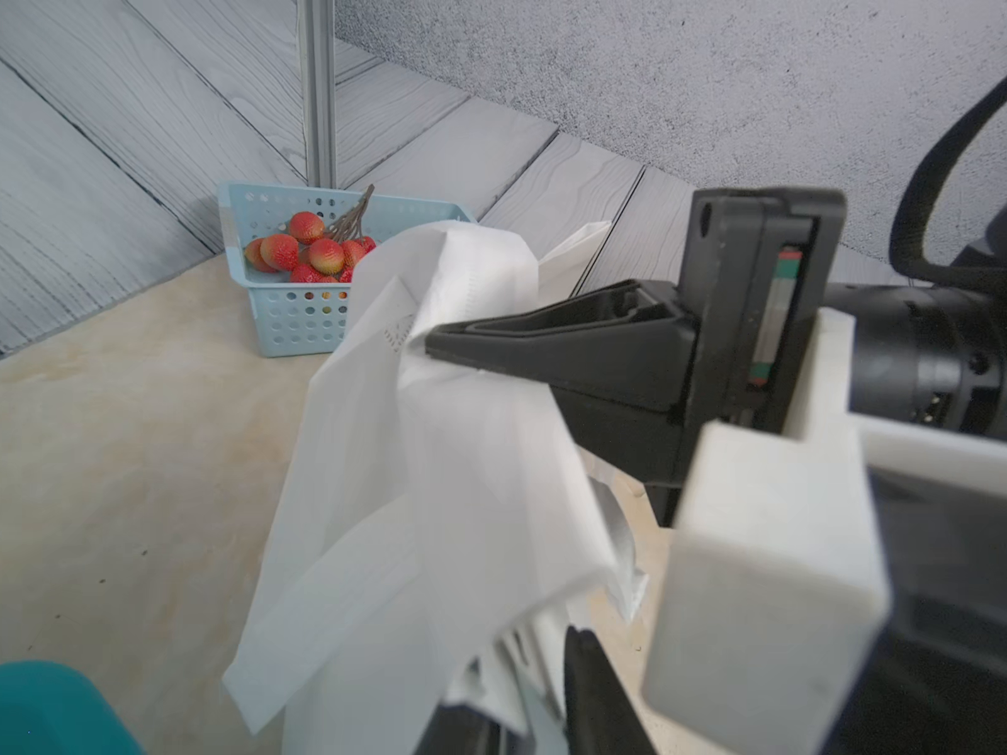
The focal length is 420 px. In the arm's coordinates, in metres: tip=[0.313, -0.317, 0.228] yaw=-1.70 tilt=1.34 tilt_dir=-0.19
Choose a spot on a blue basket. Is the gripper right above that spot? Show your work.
Blue basket: at (298, 310)
Where the gripper would land: (517, 634)
Error right in the picture ≈ -0.174 m
Error up in the picture ≈ 0.308 m
Picture right, in the arm's axes = (cos(yaw), sin(yaw)) = (cos(-1.70), sin(-1.70)) = (-0.129, -0.992)
Picture up, in the arm's axes = (-sin(yaw), cos(yaw)) = (0.992, -0.129)
Move = error right × picture right + error up × picture up = -0.174 × (-0.129, -0.992) + 0.308 × (0.992, -0.129) = (0.328, 0.133) m
Target = tip + move = (0.313, -0.317) + (0.328, 0.133) = (0.641, -0.184) m
Length of the move = √(0.328² + 0.133²) = 0.354 m
Lined up (within 0.02 m)? 0.354 ≥ 0.02, so no
